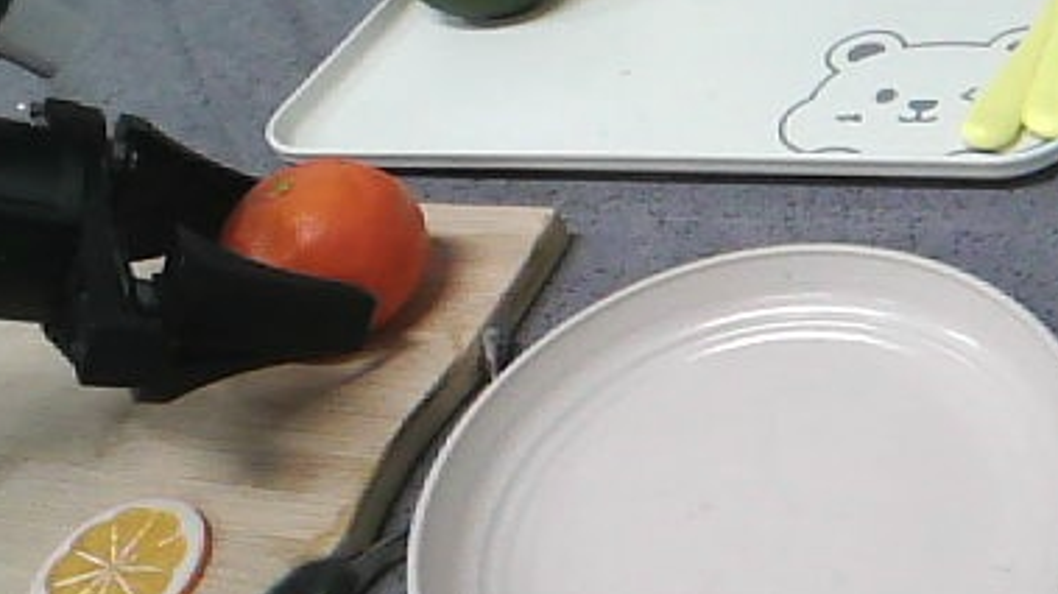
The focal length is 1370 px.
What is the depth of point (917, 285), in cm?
43.8
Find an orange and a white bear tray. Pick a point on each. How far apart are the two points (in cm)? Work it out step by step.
Orange: pixel (336, 218), depth ≈ 46.3 cm
White bear tray: pixel (819, 29), depth ≈ 61.6 cm
Offset across the image ≈ 19.4 cm
Depth offset = 61.6 − 46.3 = 15.3 cm
Straight-line distance = √(offset across the image² + depth offset²) = √(19.4² + 15.3²) = 24.7 cm
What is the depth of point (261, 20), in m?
0.77
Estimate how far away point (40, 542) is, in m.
0.45
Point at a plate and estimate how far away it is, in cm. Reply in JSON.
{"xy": [771, 511], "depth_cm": 40.3}
